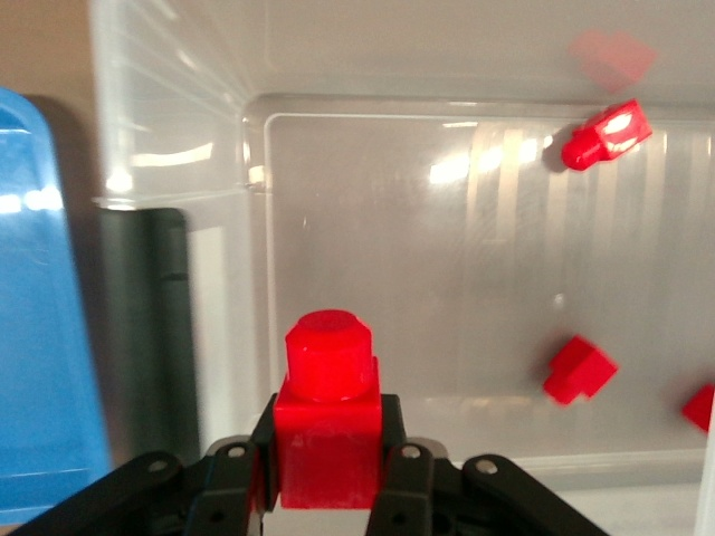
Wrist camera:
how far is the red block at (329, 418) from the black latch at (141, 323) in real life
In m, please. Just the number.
0.10
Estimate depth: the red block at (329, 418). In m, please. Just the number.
0.12
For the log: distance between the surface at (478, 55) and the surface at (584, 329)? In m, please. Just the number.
0.25
